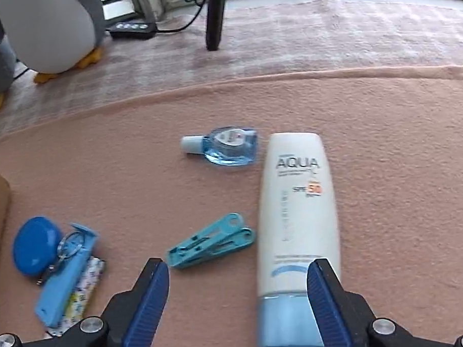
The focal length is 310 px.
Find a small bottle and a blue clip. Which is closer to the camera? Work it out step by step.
Small bottle: at (230, 147), depth ≈ 21.8 cm
Blue clip: at (225, 236), depth ≈ 17.7 cm
Comparison: 17.7 < 21.8
Answer: blue clip
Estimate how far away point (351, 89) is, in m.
0.253
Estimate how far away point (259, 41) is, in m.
0.306
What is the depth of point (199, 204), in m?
0.218
